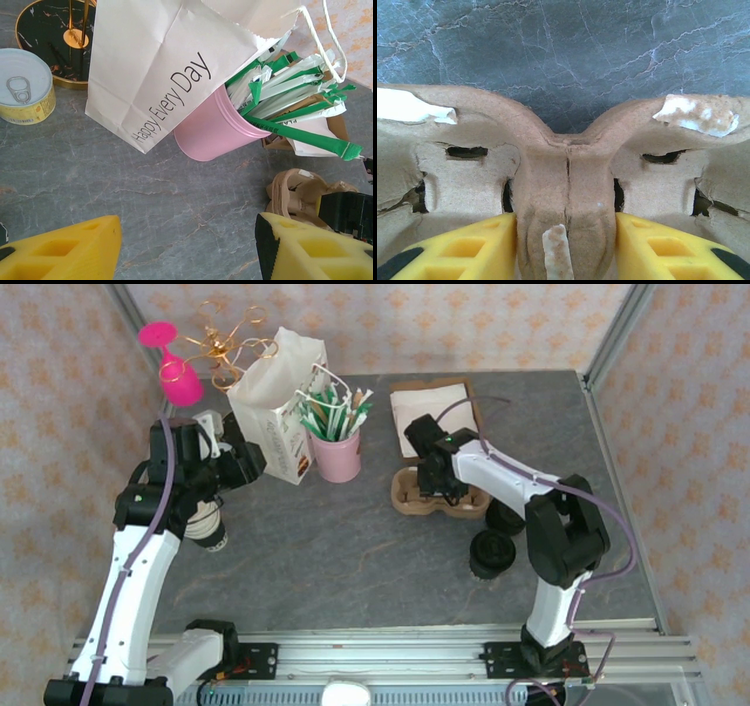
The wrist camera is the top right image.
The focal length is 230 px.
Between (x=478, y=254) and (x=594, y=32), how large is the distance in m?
0.134

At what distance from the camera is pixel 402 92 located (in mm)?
73

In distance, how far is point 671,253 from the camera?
0.070 m

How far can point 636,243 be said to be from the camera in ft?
0.216

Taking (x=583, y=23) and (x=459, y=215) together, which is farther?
(x=583, y=23)

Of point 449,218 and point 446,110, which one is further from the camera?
point 449,218

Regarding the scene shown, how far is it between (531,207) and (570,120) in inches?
3.24

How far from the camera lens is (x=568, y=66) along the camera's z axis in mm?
145

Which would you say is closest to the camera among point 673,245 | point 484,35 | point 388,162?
point 673,245

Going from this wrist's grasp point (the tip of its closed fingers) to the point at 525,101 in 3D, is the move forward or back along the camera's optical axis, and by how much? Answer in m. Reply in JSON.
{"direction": "forward", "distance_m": 0.053}

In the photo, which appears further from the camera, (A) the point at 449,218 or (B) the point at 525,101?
(B) the point at 525,101

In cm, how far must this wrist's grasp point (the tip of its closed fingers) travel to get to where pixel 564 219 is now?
2.0

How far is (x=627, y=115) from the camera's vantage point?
0.075 meters

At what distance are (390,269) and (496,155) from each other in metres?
0.055

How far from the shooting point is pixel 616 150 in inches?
3.04

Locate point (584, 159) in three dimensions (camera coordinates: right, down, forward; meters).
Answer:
(0.006, 0.007, 0.076)

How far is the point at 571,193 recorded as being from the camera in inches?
3.03

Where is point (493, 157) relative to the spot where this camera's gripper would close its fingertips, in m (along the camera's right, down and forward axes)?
(-0.033, -0.027, 0.010)

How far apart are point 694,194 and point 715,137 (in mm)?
43

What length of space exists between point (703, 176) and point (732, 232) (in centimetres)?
2.9

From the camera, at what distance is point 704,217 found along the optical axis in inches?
4.39

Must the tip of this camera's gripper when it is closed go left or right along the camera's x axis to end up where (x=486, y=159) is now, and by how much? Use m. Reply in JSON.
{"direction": "left", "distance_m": 0.036}

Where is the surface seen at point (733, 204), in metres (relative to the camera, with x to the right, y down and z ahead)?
(0.078, 0.031, 0.105)

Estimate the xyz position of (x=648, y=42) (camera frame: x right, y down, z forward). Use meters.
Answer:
(0.054, -0.062, 0.146)

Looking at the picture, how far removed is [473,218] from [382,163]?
45 mm

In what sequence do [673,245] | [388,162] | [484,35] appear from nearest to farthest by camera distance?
[673,245], [388,162], [484,35]

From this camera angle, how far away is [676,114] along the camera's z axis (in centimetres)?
7.4
